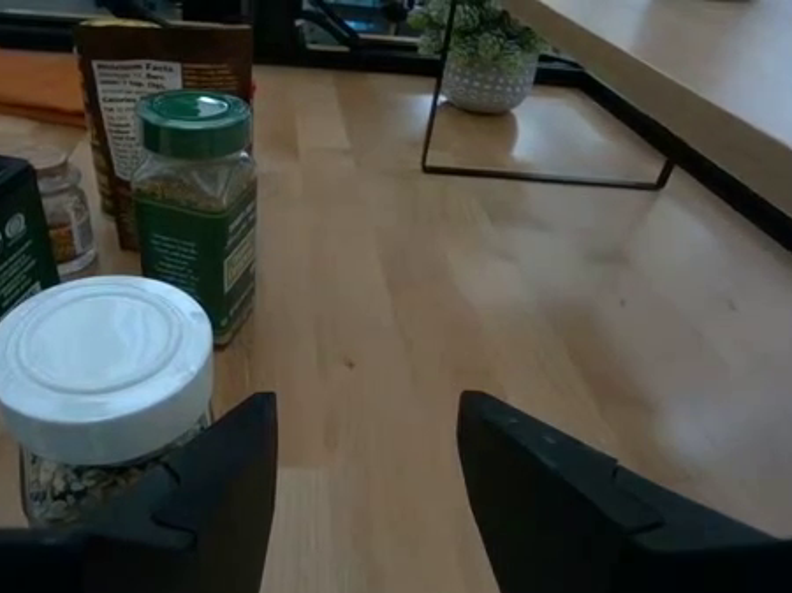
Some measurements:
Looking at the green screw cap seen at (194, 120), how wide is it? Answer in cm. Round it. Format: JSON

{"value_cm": 4}

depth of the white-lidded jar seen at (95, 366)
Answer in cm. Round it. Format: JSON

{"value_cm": 11}

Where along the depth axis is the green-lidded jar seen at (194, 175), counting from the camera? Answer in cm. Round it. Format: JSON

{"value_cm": 23}

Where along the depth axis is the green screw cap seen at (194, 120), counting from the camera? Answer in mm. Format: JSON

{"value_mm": 220}

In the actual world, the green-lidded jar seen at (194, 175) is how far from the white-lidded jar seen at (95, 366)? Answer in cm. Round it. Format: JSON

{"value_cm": 14}

